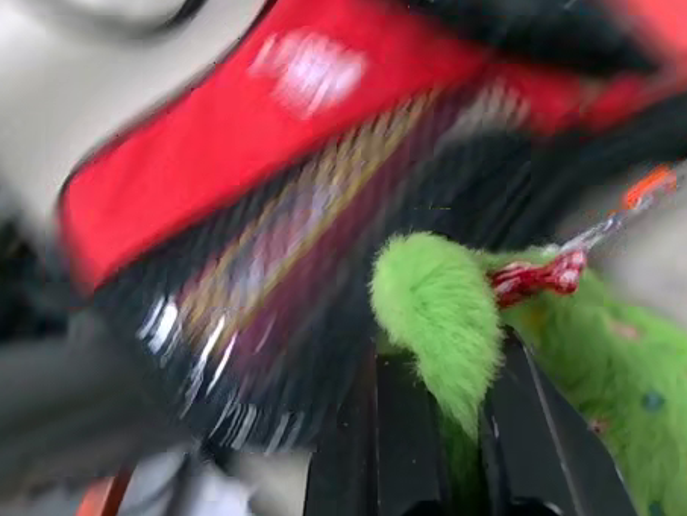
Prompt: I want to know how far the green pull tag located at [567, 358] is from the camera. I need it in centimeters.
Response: About 9.9 centimeters.

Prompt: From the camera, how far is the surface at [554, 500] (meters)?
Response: I'd estimate 0.058 meters.

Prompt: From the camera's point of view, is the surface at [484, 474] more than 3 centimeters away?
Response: yes

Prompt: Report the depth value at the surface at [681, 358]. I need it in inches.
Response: Looks like 3.9 inches.

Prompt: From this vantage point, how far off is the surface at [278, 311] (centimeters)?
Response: It's roughly 13.3 centimeters from the lens.

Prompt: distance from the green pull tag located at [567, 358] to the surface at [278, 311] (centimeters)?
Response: About 6.3 centimeters, straight-line.

